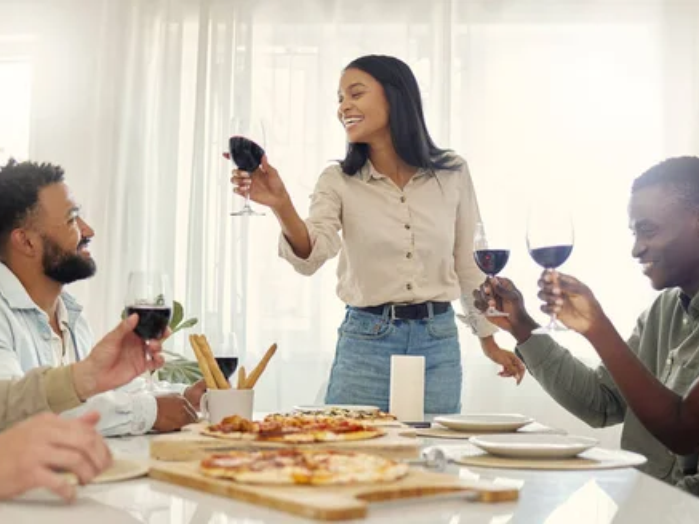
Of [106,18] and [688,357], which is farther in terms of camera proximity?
[106,18]

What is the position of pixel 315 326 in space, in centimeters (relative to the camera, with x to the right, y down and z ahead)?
(-15, 30, 484)

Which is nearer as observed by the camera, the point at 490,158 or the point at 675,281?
the point at 675,281

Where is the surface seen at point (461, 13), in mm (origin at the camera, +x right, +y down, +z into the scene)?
(521, -1158, 4919)

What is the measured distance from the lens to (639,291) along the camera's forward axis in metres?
4.79

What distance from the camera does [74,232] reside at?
8.72 feet

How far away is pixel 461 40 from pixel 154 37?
1464 mm

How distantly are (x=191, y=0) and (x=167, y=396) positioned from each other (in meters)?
3.36

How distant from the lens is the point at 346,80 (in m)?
3.09

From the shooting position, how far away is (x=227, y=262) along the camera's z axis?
16.1ft

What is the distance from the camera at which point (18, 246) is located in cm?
258

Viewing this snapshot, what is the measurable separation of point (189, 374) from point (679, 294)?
93.6 inches

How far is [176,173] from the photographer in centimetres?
499

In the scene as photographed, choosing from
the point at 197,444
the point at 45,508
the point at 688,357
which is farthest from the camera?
the point at 688,357

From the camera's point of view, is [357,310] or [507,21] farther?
[507,21]

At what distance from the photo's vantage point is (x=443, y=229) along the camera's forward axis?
304cm

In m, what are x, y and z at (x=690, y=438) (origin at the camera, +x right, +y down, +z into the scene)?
(0.59, 0.31, 1.83)

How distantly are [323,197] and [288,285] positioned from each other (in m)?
1.88

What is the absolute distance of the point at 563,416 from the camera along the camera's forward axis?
191 inches

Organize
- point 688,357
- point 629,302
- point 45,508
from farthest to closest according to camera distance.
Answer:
point 629,302
point 688,357
point 45,508

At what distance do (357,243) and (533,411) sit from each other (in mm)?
2107

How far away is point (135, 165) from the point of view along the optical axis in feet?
16.4

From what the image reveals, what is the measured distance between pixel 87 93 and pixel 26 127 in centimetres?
56
